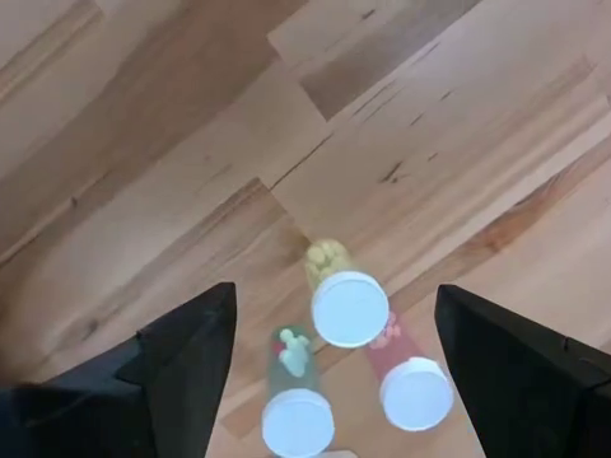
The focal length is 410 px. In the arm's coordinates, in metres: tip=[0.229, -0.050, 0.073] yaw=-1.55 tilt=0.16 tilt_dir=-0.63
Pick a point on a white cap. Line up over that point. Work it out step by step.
White cap: at (350, 300)
Going straight down, the gripper lands at: (309, 228)
Gap right in the image ≈ 0.009 m
Gap up in the image ≈ -0.013 m
Image right, in the arm's axes = (cos(yaw), sin(yaw)) = (cos(-1.55), sin(-1.55)) = (0.021, -1.000)
Image up, in the arm's axes = (-sin(yaw), cos(yaw)) = (1.000, 0.021)
Move = gap right × image right + gap up × image up = 0.009 × (0.021, -1.000) + (-0.013) × (1.000, 0.021) = (-0.013, -0.009) m
Target = tip + move = (0.229, -0.050) + (-0.013, -0.009) = (0.216, -0.059) m
Length of the move = √((-0.013)² + (-0.009)²) = 0.016 m
Lined up before moving (within 0.02 m)? 0.016 < 0.02, so yes
